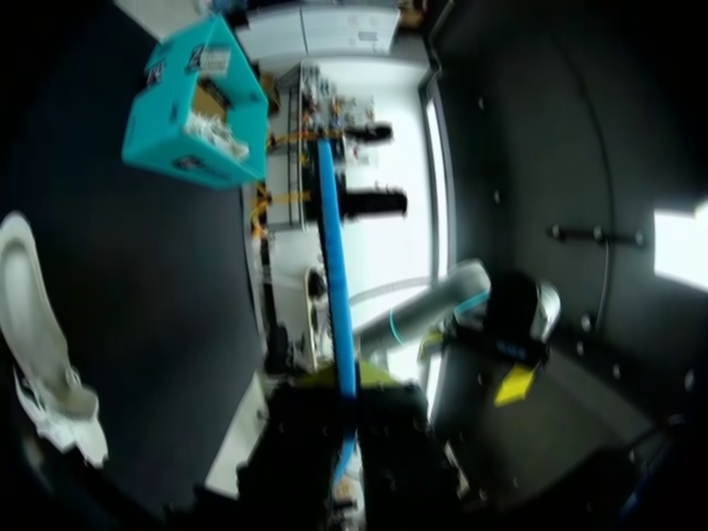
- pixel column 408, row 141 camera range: 10.0ft.
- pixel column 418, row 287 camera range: 11.1ft.
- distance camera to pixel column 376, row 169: 10.0ft.
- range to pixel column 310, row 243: 10.2ft.
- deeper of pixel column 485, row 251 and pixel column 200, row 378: Pixel column 485, row 251.
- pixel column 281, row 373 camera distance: 7.2ft.
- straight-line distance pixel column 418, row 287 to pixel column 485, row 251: 3.7ft.
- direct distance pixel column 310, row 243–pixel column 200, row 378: 9.1ft.
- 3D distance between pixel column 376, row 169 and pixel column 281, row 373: 9.3ft.
